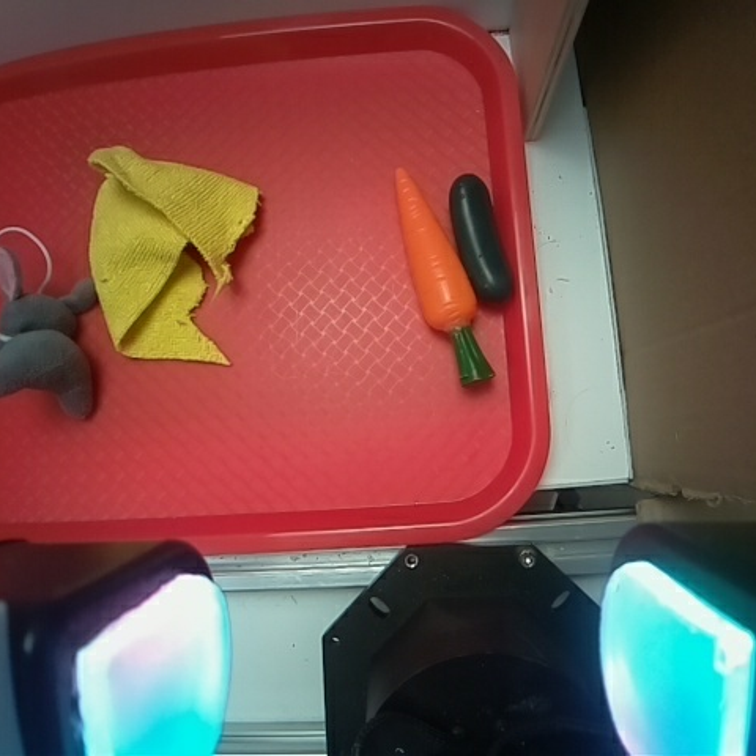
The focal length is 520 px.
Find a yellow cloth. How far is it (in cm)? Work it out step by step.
Location: (156, 260)
Edges: (140, 360), (177, 163)
Apparent span = √((177 − 140)² + (360 − 163)²) = 200 px
Actual span ≈ 10.8 cm
Distance from the camera = focal length × actual span / apparent span = 520 × 10.8 / 200 = 28.1 cm
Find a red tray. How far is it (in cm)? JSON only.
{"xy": [528, 284], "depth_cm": 28.1}
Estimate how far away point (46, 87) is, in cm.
30.5
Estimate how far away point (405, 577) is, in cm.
26.0
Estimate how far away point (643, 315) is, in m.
0.263
